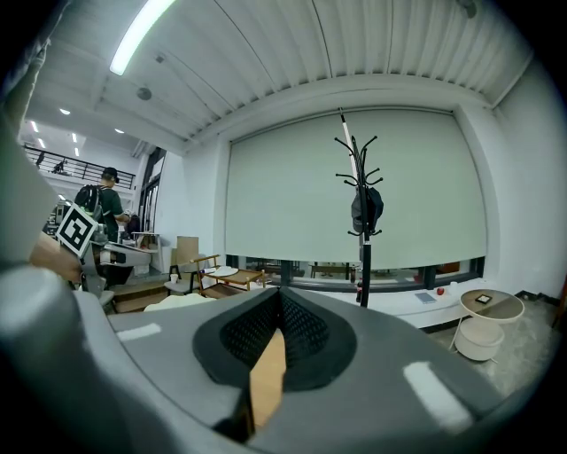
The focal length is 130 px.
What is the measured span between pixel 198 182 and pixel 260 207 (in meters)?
1.20

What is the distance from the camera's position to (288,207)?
154.6 cm

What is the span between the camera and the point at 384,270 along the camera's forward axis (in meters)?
1.21

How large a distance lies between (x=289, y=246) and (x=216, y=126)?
7.184 feet

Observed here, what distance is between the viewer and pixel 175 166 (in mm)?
2499

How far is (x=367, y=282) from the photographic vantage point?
0.72m

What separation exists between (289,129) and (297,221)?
1.26 metres

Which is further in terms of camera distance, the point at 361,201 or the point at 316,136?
the point at 316,136

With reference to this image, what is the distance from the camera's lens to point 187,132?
1967 mm

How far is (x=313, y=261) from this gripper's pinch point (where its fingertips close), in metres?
1.39

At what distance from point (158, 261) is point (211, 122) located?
2.79 meters

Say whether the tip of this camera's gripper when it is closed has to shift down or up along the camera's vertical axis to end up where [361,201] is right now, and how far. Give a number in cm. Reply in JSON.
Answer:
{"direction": "up", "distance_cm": 16.4}

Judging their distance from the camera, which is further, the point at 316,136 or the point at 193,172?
the point at 193,172

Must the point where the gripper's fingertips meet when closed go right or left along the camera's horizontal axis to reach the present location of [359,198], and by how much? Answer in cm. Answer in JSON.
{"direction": "right", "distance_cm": 56.3}

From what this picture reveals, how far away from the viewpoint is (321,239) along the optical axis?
4.492 feet

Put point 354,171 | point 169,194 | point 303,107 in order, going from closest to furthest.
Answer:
point 354,171, point 303,107, point 169,194

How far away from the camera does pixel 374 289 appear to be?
3.841 feet

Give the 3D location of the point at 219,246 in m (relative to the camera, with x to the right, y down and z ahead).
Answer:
(-0.842, 0.399, 1.795)

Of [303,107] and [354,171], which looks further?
[303,107]

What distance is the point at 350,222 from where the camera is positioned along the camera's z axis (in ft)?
4.15

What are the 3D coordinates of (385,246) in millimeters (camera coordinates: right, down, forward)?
(1046, 275, 1094)

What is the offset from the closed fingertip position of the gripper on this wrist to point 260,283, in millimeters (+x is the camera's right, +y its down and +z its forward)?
(-233, 778, 1516)

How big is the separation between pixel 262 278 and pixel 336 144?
1.65 metres

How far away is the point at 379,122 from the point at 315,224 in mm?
1462

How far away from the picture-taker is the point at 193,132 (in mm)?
2016

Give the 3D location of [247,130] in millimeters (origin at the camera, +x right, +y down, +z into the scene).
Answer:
(-479, -1363, 1839)

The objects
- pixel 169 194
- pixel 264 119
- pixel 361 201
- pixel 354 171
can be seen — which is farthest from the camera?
pixel 169 194
